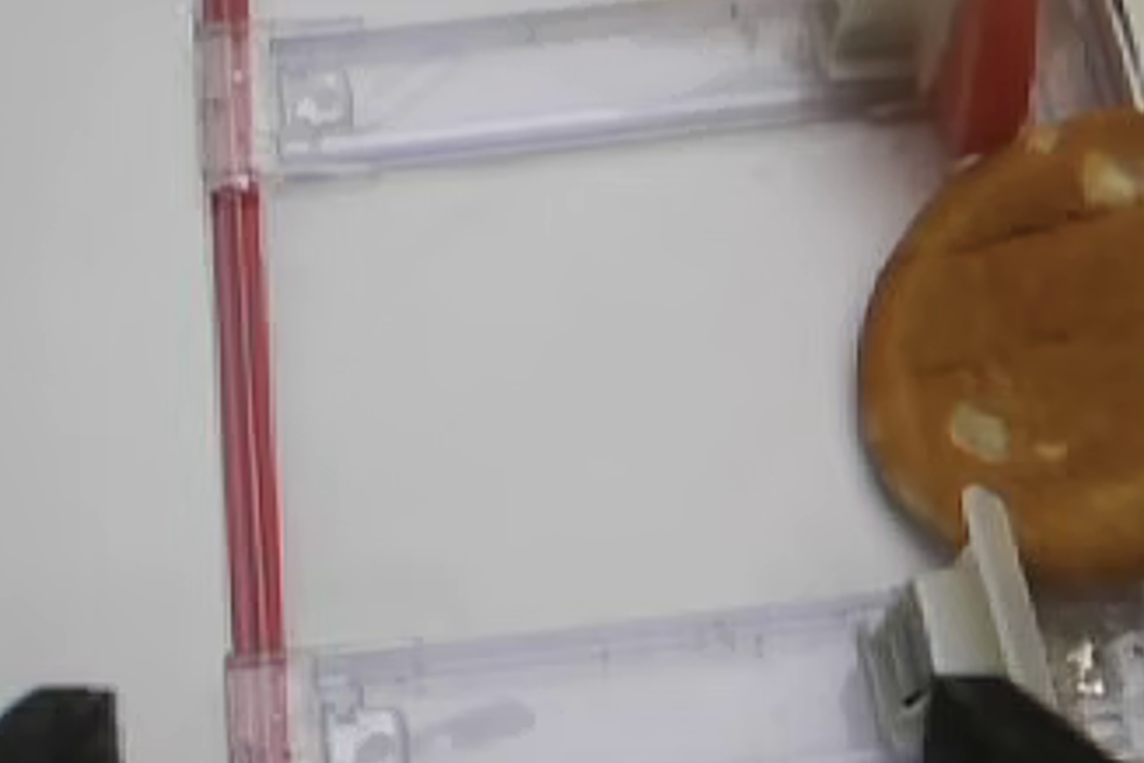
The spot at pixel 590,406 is zero millimetres above the work surface.
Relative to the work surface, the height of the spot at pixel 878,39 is sixteen millimetres.
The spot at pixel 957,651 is forty-one millimetres above the work surface.
